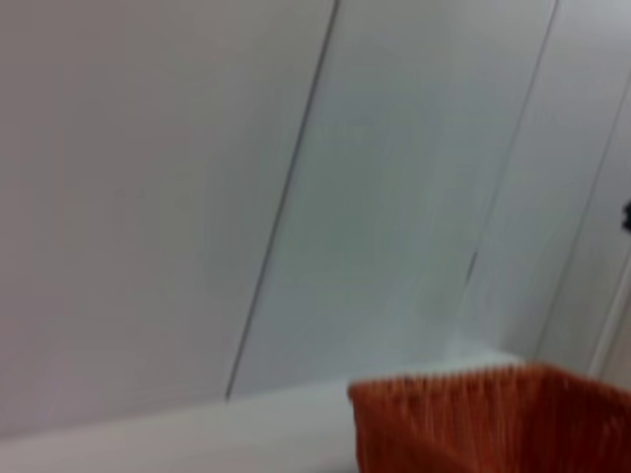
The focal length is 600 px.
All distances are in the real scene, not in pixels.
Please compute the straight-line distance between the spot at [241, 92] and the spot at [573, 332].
851 mm

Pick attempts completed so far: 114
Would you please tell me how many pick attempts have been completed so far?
So far, 114 pick attempts have been completed.

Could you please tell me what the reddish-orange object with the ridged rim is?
A basket or bin

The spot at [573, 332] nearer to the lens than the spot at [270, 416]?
No

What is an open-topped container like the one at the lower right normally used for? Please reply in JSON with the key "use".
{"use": "holding and carrying items"}

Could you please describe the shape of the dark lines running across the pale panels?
Thin, straight and slanted

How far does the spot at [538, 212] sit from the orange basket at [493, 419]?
414 mm

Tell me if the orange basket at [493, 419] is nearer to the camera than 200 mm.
No

